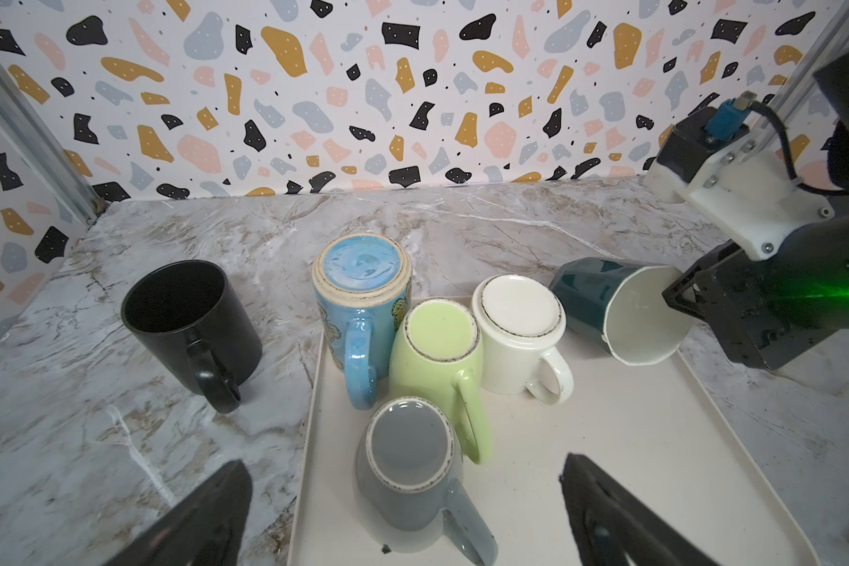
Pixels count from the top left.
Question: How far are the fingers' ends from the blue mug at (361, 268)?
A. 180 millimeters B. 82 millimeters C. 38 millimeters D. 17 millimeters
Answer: A.

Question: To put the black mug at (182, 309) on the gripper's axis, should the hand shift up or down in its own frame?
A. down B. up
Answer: A.

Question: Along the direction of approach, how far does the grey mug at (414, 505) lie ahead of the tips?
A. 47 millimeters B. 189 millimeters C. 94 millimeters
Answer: A.

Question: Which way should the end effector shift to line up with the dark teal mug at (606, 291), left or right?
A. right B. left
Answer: A.

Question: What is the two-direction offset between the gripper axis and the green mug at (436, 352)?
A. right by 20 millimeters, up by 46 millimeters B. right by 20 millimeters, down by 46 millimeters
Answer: B.

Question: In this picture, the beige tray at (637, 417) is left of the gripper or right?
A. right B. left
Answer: A.

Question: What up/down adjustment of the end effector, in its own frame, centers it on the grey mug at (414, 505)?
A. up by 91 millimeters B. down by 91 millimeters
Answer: B.

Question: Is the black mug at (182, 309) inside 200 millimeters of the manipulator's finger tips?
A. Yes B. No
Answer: B.

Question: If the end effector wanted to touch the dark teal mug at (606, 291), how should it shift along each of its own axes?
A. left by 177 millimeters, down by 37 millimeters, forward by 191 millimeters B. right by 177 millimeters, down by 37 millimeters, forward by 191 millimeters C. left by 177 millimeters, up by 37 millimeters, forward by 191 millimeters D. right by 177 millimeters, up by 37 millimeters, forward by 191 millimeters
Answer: B.

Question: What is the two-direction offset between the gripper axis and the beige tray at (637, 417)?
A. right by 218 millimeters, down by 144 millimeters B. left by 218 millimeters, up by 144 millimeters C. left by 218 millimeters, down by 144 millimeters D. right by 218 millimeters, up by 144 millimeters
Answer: A.

